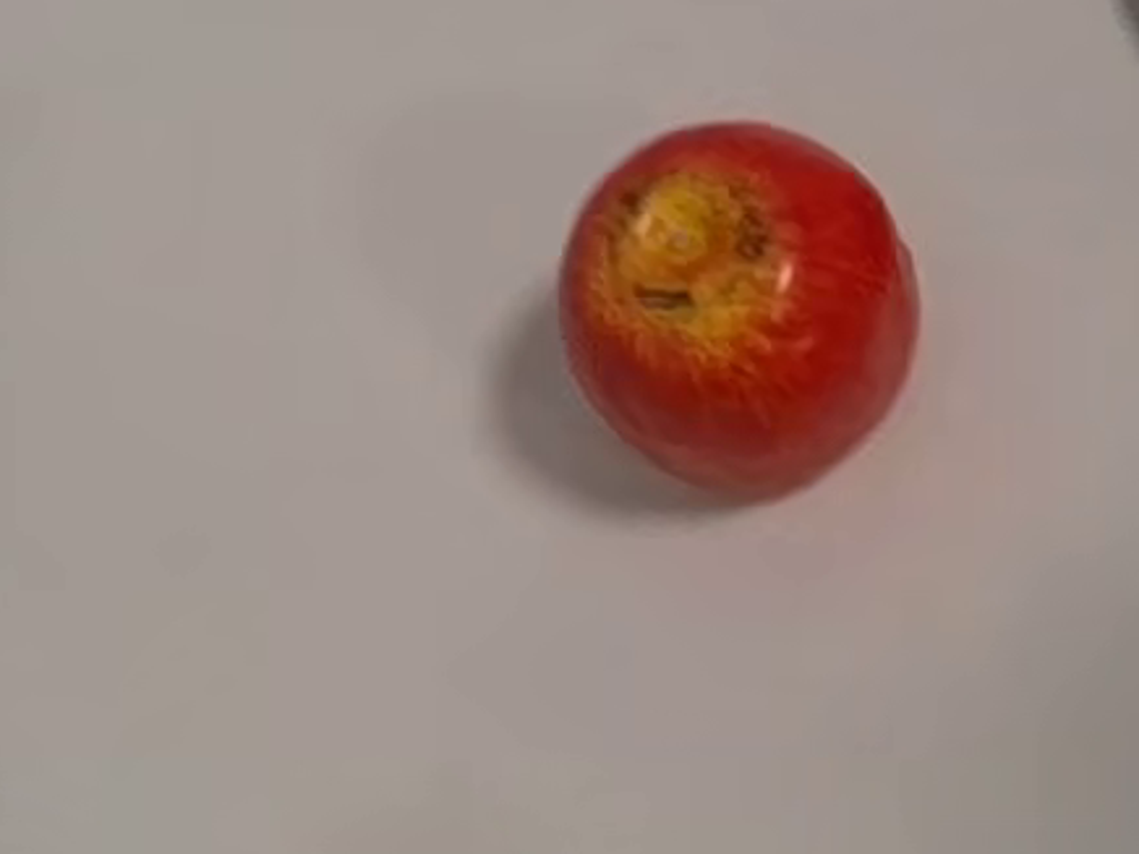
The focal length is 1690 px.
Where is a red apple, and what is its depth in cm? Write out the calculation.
Position in the image: (743, 312)
Opposite edges: (609, 173), (868, 432)
Size in pixels = sqrt((868 - 609)^2 + (432 - 173)^2) = 366 px
True size: about 7.9 cm
Depth = focal length * true size / size in pixels = 1690 * 7.9 / 366 = 36.5 cm
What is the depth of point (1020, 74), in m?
0.43
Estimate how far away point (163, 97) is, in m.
0.53
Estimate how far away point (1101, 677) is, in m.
0.35
